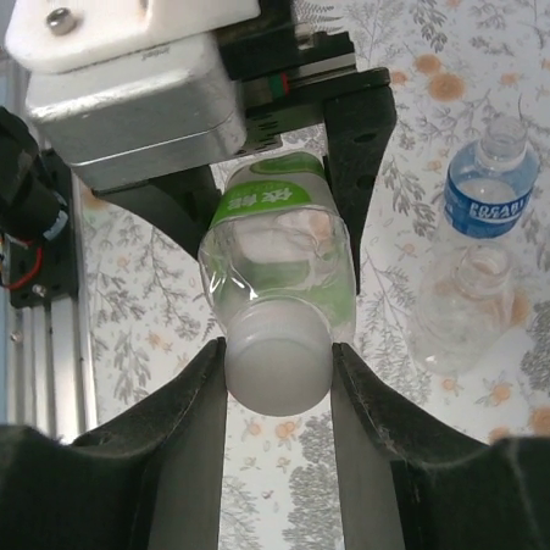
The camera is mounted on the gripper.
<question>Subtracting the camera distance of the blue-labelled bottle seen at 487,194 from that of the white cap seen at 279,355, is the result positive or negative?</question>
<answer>Negative</answer>
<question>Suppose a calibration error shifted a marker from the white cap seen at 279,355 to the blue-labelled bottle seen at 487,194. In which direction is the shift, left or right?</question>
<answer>Right</answer>
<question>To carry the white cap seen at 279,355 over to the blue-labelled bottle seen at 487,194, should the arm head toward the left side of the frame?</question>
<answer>No</answer>
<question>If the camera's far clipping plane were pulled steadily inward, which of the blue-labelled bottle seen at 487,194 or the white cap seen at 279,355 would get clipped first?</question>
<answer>The blue-labelled bottle</answer>
